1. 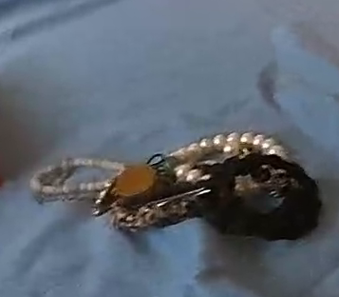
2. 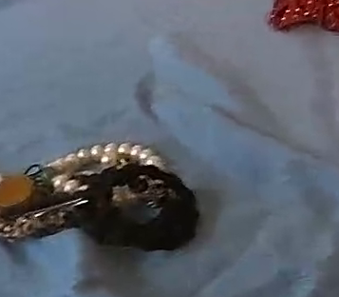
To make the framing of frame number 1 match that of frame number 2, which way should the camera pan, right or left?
right
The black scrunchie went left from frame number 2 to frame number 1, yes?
no
